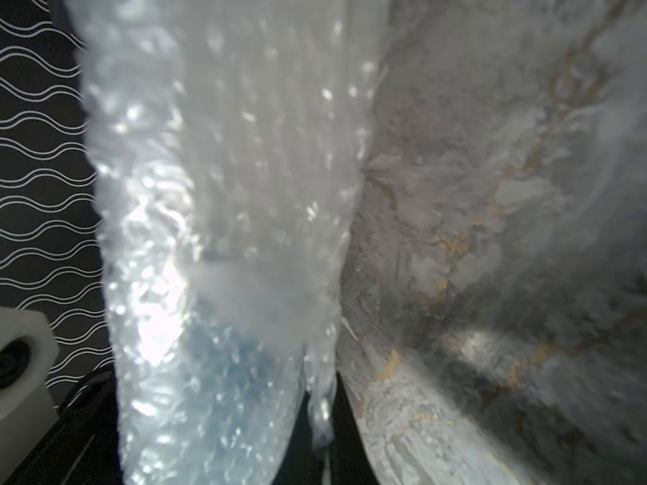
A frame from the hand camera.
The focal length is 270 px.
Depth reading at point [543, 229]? Roughly 7cm.
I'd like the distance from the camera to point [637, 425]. Roughly 6cm.
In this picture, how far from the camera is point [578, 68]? Roughly 6cm.
